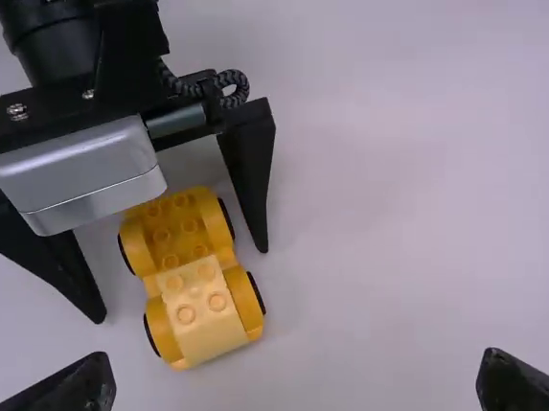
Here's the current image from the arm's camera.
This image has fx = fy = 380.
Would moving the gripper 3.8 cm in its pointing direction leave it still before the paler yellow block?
yes
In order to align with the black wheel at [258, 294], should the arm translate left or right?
To line up with the black wheel at [258, 294], the gripper must shift left.
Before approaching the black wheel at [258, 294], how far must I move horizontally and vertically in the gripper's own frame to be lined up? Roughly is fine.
Aligning the claw with the black wheel at [258, 294] in the gripper frame takes 2 cm to the left and 5 cm down.
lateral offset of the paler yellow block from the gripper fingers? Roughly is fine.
Relative to the jaws, the side-to-side position of the paler yellow block is 5 cm to the left.
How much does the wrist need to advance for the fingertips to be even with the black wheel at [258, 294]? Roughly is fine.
The fingertips would come level with the black wheel at [258, 294] after a forward move of 11 cm.
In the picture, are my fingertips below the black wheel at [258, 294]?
Yes.
